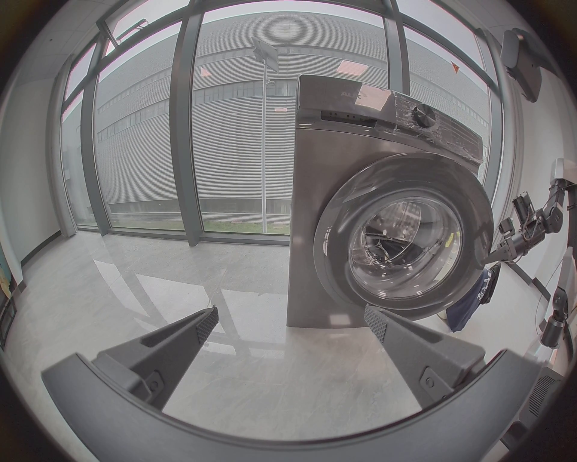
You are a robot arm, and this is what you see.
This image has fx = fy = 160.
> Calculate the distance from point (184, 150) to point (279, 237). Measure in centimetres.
Roughly 96.7 centimetres.
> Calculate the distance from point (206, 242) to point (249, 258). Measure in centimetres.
Roughly 45.8 centimetres.
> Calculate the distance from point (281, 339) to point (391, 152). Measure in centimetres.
Roughly 73.1 centimetres.
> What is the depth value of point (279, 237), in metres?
I'd estimate 1.243 metres.
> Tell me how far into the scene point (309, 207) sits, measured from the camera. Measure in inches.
14.4 inches.
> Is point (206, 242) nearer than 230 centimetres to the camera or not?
yes
